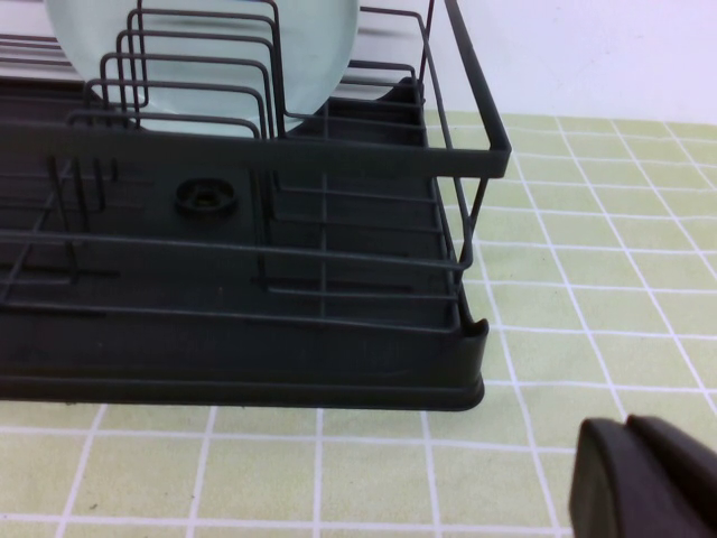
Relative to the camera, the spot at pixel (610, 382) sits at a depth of 0.349 meters.
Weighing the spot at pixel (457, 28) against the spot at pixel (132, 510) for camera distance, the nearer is the spot at pixel (132, 510).
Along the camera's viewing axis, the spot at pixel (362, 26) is 0.529 meters out.
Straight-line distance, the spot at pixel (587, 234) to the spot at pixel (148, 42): 0.307 meters.
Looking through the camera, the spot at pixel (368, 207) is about 0.441 meters away.
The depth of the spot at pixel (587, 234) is 0.452 meters.
